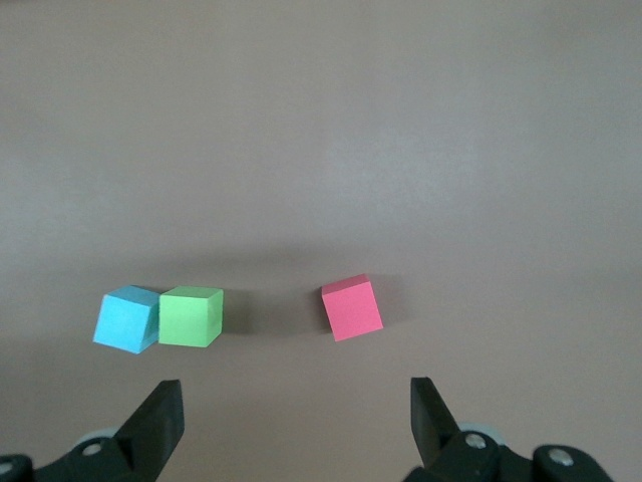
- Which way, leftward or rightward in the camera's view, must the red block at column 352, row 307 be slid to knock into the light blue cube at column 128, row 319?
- leftward
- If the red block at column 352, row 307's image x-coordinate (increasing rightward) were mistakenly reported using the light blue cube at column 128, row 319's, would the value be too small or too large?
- too small
